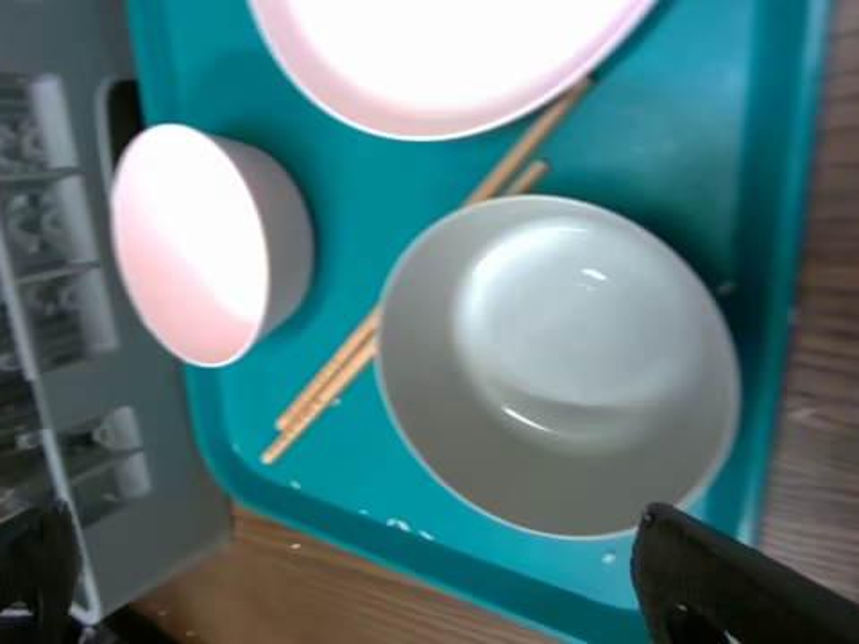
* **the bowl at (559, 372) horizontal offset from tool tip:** right 3 inches
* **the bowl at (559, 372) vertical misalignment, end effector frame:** down 2 inches
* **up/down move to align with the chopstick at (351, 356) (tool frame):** down 3 inches
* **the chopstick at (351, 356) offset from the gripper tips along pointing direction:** 8 inches
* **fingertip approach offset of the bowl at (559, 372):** 5 inches
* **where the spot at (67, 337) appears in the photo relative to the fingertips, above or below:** above
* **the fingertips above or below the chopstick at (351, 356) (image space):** below
